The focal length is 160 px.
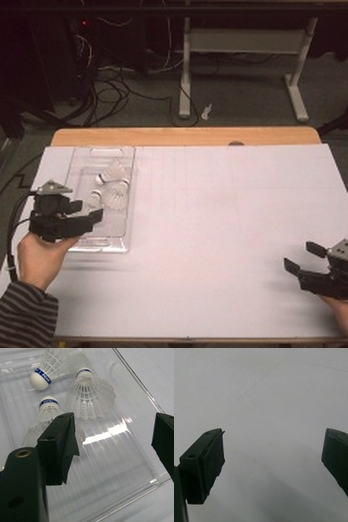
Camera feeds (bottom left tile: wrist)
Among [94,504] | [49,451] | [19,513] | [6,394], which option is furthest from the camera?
[6,394]

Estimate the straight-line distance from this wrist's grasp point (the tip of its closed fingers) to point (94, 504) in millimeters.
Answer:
167

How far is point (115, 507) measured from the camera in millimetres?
241

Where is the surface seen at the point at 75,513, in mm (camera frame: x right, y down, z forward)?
(-16, 109, 220)

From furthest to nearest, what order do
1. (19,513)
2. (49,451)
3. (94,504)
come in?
(94,504) > (49,451) > (19,513)

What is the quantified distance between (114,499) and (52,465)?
19.6cm

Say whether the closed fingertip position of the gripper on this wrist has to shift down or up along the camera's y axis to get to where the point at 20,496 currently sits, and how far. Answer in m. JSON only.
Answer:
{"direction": "down", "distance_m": 0.026}

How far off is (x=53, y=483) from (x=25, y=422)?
240 millimetres

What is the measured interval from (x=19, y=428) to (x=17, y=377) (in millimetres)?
124

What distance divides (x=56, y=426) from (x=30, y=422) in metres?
0.227

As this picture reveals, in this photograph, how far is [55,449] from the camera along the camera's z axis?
0.269 feet

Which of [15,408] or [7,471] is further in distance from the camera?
[15,408]

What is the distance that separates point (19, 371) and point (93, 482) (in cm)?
28.1

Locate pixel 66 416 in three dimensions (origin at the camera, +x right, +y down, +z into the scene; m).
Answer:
(-0.014, -0.013, 0.111)

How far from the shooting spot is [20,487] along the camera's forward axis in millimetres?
60

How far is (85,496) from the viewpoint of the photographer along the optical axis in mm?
236

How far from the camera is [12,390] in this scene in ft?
1.089

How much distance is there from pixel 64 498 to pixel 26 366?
29.6cm

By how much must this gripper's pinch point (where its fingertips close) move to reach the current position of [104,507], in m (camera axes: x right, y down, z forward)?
(0.009, 0.115, 0.129)

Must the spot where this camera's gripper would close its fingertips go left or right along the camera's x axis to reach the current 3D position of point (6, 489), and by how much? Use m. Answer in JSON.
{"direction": "left", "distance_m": 0.047}

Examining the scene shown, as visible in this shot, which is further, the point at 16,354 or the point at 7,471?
the point at 16,354

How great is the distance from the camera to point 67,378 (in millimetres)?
367

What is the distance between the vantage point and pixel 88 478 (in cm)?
25.6

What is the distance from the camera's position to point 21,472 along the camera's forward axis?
0.067m

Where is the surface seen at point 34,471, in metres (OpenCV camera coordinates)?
(-0.021, 0.015, 0.068)

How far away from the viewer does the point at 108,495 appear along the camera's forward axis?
25.0cm
